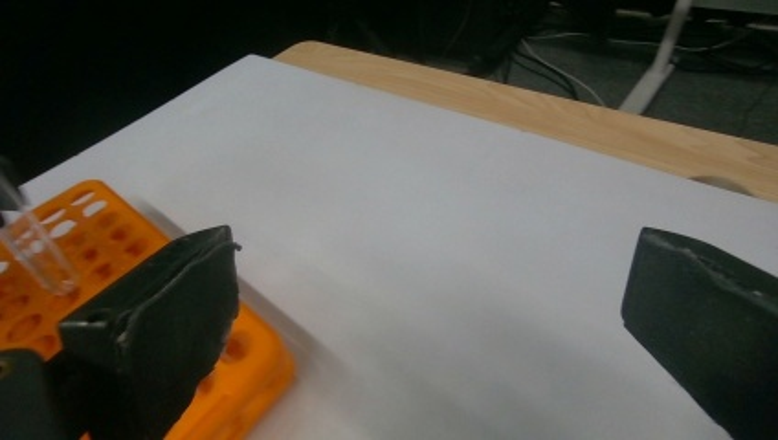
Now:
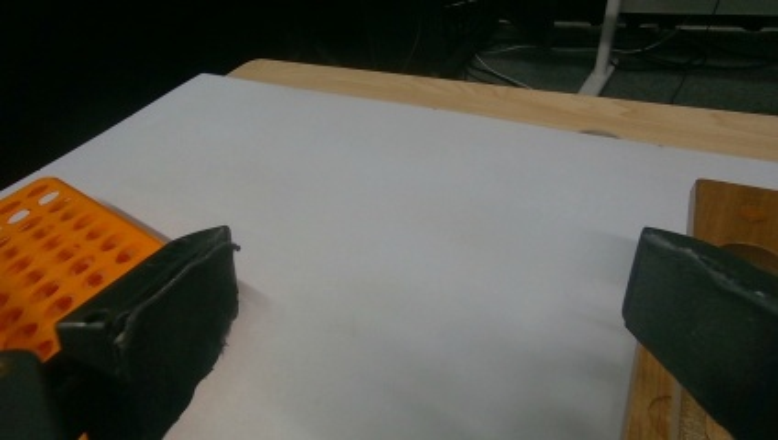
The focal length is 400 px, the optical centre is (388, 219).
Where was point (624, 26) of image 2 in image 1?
[690, 20]
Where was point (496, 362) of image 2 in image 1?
out of view
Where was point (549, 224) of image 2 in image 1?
hidden
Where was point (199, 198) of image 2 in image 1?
[250, 216]
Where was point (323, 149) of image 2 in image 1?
[392, 169]
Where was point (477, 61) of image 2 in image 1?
[523, 47]
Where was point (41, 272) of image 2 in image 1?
hidden
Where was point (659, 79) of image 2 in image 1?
[723, 84]
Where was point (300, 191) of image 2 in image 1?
[366, 222]
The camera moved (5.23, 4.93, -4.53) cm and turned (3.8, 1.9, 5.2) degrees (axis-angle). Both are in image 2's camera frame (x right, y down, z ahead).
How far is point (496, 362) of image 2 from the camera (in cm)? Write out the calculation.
In image 1: out of view, so can't triangulate
Depth ≈ 21.3 cm
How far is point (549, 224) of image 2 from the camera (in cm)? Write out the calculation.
In image 1: hidden, so can't triangulate
Depth ≈ 27.4 cm
